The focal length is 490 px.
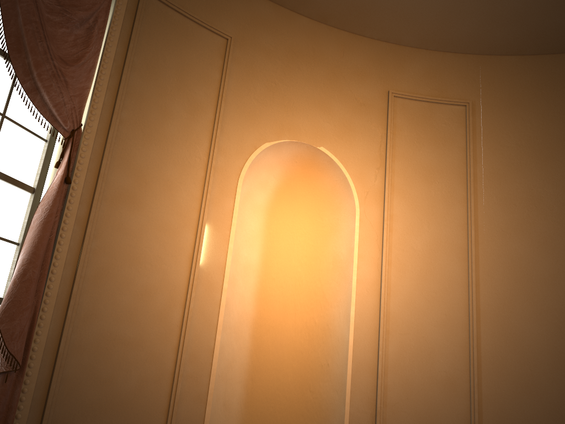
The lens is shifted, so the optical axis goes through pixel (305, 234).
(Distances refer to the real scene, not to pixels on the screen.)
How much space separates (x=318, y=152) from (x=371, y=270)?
988 mm

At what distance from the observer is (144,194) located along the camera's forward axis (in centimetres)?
295

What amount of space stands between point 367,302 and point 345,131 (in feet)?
4.41

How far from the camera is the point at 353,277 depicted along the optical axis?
11.6ft

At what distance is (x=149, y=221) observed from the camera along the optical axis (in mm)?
2937

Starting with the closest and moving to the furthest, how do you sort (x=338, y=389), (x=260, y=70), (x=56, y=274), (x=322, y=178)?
(x=56, y=274) < (x=338, y=389) < (x=260, y=70) < (x=322, y=178)

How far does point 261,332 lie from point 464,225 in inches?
69.0

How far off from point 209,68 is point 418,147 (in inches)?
68.2

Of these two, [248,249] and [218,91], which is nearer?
[218,91]

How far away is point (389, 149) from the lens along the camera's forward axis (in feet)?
12.7

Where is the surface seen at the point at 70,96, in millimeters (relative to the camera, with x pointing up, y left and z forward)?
(765, 1304, 2719)

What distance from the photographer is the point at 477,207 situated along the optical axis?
382cm

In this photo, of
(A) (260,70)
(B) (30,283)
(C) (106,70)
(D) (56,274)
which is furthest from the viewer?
(A) (260,70)

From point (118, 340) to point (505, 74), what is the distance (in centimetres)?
367

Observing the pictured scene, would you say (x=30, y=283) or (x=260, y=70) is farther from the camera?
(x=260, y=70)

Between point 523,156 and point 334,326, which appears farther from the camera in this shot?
point 523,156

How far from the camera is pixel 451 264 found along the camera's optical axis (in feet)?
12.1

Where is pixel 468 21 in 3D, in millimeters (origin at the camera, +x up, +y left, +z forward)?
(1692, -1297, 3892)

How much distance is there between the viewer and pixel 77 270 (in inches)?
102

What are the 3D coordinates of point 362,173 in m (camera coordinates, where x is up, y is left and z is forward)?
(0.48, -0.45, 3.79)

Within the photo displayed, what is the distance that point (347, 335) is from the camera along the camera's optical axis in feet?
11.3

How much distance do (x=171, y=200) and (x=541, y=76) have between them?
3.22m

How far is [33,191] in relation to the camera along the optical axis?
2717mm
